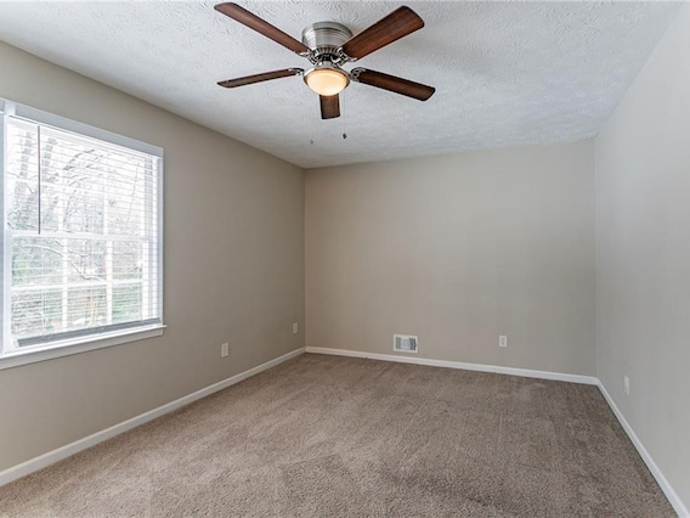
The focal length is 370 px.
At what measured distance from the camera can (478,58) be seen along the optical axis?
7.32 ft

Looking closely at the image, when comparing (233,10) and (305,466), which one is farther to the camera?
(305,466)

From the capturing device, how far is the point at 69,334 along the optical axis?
99.3 inches

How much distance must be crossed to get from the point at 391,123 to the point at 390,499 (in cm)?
286

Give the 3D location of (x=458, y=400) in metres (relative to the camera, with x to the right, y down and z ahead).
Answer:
(1.02, 1.27, 3.29)

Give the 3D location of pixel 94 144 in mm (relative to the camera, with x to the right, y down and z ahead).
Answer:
(-1728, -793, 2643)

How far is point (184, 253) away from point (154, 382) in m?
1.07

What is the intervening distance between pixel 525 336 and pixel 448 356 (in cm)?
87

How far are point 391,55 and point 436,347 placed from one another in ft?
10.6

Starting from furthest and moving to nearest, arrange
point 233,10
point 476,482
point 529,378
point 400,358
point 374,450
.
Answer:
point 400,358 → point 529,378 → point 374,450 → point 476,482 → point 233,10

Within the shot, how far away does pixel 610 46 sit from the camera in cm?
204

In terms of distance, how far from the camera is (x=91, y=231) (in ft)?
8.67

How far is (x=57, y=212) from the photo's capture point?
245 centimetres

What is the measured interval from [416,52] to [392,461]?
2496 mm

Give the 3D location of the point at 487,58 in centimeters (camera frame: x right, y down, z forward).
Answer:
(87, -121, 223)

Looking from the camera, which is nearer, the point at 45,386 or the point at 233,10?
the point at 233,10

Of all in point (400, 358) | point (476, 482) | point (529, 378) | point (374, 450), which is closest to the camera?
point (476, 482)

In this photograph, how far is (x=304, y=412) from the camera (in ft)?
10.2

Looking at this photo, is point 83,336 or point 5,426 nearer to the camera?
point 5,426

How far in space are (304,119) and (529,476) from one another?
308 cm

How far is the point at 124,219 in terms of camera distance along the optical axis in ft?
9.36

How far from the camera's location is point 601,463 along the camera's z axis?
2.22 m

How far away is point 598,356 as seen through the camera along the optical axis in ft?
11.7
